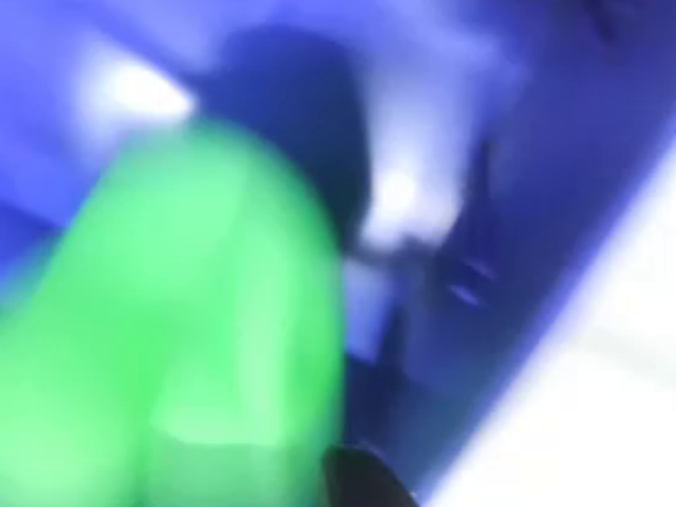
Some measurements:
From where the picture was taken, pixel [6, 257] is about 190 millimetres away.
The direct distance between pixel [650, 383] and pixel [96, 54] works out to 128 millimetres.
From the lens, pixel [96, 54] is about 168 millimetres away.
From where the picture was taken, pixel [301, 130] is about 169 millimetres away.
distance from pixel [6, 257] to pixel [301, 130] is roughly 78 millimetres
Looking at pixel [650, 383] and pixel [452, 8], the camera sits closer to pixel [452, 8].
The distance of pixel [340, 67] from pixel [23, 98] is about 69 millimetres.
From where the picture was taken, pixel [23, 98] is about 174 millimetres away.
